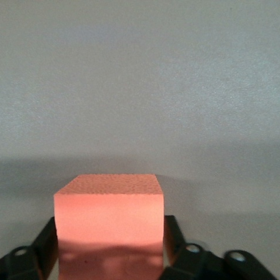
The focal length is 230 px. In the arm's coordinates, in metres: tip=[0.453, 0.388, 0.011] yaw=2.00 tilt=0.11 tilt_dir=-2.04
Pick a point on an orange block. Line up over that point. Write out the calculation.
Orange block: at (110, 218)
Going straight down, the gripper lands at: (113, 222)
Gap right in the picture: about 0.004 m
Gap up in the picture: about 0.020 m
Picture right, in the arm's axes = (cos(yaw), sin(yaw)) = (cos(2.00), sin(2.00)) = (-0.416, 0.909)
Picture up, in the arm's axes = (-sin(yaw), cos(yaw)) = (-0.909, -0.416)
Move = gap right * picture right + gap up * picture up = 0.004 * (-0.416, 0.909) + 0.020 * (-0.909, -0.416) = (-0.020, -0.005) m
Goal = tip + move = (0.453, 0.388) + (-0.020, -0.005) = (0.433, 0.383) m
Length of the move = sqrt((-0.020)^2 + (-0.005)^2) = 0.021 m
Already lined up (within 0.02 m)? 0.021 >= 0.02, so no
